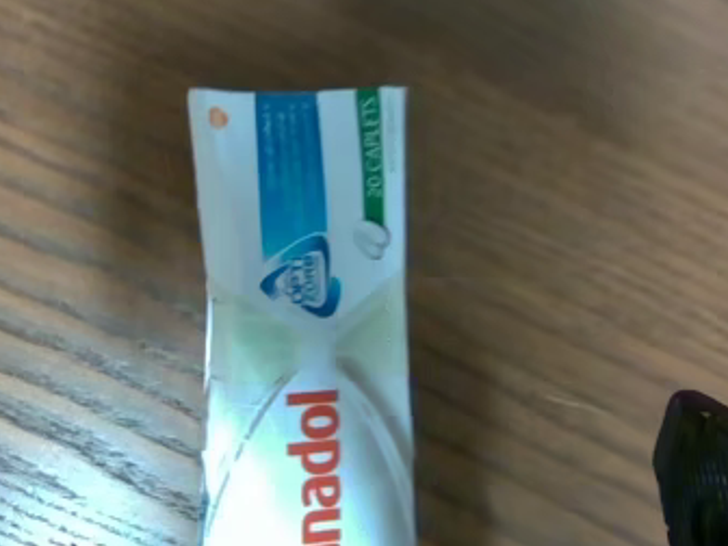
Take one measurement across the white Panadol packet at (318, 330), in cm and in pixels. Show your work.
Real span ≈ 4.3 cm
Endpoints: (210, 333), (405, 329)
Span in the image = √((405 - 210)² + (333 - 329)²) = 195 px
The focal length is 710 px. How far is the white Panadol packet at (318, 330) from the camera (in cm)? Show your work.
Depth = focal length · real span / span in the image = 710 · 4.3 / 195 = 15.7 cm
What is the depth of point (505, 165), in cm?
19.6
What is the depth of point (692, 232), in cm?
20.1
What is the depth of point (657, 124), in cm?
20.1
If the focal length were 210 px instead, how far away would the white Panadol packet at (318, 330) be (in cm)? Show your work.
Depth = focal length · real span / span in the image = 210 · 4.3 / 195 = 4.6 cm
